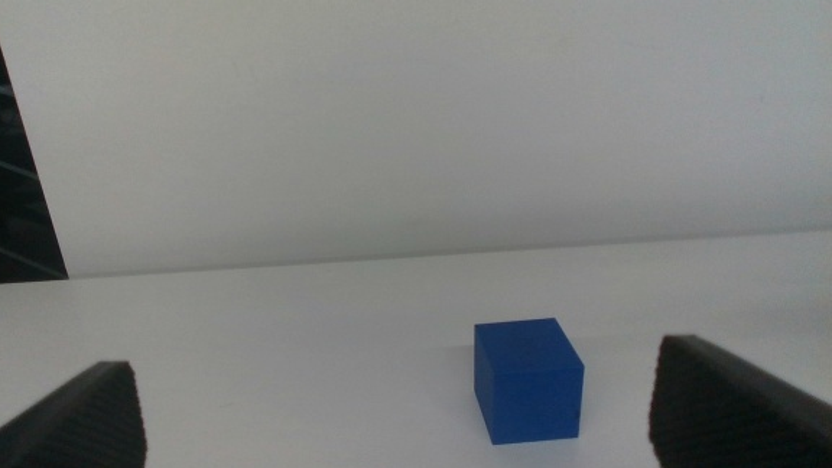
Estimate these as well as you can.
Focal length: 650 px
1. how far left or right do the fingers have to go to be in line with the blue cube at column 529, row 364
right: 3.3 in
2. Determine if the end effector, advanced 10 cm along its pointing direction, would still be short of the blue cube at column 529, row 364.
yes
